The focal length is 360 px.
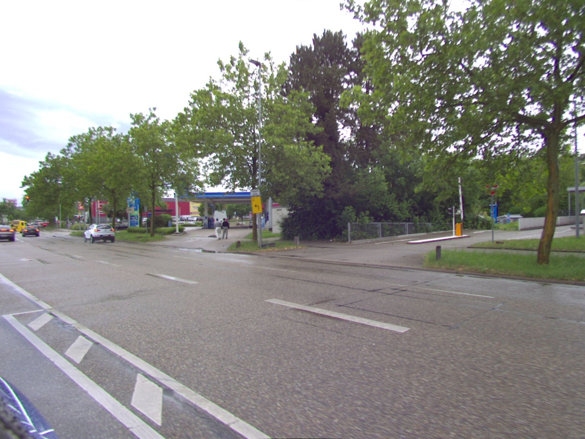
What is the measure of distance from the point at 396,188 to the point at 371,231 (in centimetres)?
403

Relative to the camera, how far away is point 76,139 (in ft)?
165

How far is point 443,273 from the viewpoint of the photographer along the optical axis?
11.5 metres

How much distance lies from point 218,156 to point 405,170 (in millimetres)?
13255

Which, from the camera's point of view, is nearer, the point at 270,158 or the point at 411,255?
the point at 411,255

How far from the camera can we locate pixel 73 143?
4973cm

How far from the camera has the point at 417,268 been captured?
486 inches

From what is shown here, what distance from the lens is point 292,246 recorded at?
2090cm

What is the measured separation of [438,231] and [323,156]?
13772 millimetres

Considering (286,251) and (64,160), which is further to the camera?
(64,160)

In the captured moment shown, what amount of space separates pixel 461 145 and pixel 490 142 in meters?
1.17

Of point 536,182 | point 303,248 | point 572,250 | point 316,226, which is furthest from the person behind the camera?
point 316,226

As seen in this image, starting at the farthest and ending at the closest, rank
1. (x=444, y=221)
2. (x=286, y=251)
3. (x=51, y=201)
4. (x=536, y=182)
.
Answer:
(x=51, y=201) > (x=444, y=221) > (x=286, y=251) > (x=536, y=182)

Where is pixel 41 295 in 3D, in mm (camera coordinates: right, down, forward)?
(-5505, 1620, 8244)

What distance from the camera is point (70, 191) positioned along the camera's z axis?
48.7m

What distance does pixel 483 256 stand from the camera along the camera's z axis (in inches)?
506

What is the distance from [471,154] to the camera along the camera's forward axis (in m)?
13.7

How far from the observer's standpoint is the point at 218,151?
19.0 m

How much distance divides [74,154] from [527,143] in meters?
54.4

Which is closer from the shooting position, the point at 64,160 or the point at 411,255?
the point at 411,255

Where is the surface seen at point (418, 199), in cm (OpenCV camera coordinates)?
(1034, -156, 2944)

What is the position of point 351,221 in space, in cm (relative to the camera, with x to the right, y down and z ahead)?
(379, 11, 2312)

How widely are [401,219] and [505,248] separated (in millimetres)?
10613
